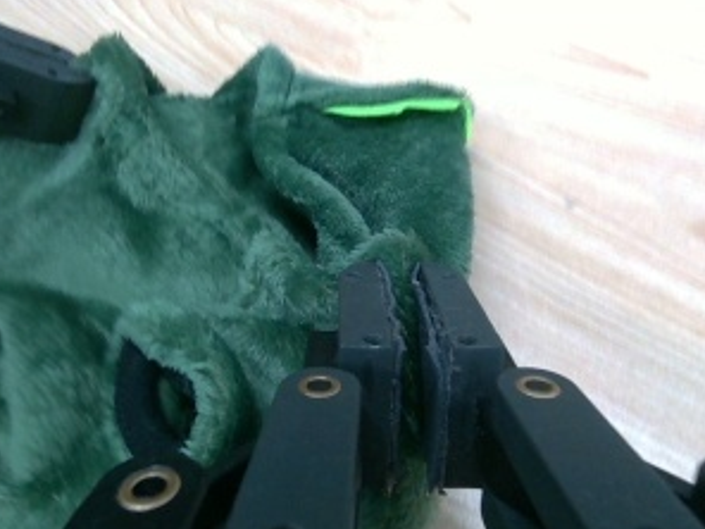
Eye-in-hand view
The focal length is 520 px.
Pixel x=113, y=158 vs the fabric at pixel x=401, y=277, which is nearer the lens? The fabric at pixel x=401, y=277.
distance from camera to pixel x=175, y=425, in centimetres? 10 cm.
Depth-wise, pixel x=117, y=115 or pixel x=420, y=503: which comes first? Pixel x=420, y=503.
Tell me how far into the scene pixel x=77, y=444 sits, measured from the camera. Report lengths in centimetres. 10 cm.
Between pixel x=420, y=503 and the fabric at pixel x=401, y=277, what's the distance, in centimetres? 4 cm.
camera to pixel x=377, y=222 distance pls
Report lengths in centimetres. 12 cm.
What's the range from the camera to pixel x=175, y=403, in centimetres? 11 cm.
